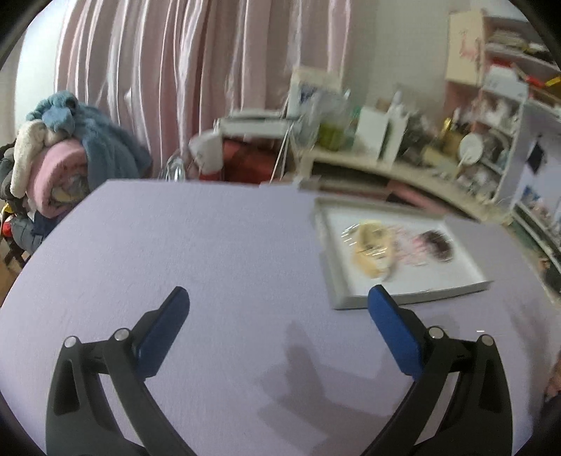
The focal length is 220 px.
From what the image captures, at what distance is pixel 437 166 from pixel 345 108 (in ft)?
1.857

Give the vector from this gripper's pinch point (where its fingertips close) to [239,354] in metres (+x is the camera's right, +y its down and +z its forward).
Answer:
(-0.034, 0.074, 0.031)

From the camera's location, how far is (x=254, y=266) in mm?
249

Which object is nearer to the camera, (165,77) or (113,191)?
(113,191)

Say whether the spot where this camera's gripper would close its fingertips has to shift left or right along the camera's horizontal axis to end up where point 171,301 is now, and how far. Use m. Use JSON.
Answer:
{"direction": "left", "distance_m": 0.052}

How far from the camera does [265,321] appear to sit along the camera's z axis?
192mm

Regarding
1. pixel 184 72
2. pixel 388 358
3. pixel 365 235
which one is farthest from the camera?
pixel 184 72

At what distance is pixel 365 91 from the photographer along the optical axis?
870mm

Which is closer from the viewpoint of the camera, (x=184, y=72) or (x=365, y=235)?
(x=365, y=235)

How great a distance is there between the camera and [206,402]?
4.77 inches

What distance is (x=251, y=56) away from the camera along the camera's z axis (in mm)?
691

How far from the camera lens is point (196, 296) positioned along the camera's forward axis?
0.667 ft

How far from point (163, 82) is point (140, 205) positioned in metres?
0.773

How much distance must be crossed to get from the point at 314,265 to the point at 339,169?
0.622 meters

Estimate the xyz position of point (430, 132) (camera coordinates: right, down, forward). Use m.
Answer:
(0.821, -0.525, 0.869)

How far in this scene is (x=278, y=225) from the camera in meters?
0.318

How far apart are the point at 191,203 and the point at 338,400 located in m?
0.342

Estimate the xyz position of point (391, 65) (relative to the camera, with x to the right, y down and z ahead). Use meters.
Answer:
(0.586, -0.852, 0.765)

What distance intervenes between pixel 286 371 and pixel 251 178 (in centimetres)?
59.9

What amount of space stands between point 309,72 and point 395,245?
734 millimetres

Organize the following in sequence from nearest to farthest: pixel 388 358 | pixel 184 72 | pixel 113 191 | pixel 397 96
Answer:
1. pixel 388 358
2. pixel 113 191
3. pixel 184 72
4. pixel 397 96

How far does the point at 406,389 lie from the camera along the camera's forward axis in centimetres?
13.4

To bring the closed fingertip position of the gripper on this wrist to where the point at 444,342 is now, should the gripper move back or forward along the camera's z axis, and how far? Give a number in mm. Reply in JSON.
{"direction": "back", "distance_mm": 75}

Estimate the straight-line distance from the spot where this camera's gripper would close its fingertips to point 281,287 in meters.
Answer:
0.102

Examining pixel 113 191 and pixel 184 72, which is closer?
pixel 113 191

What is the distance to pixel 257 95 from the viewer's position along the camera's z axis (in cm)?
81.5

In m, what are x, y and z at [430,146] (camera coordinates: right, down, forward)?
(0.809, -0.445, 0.885)
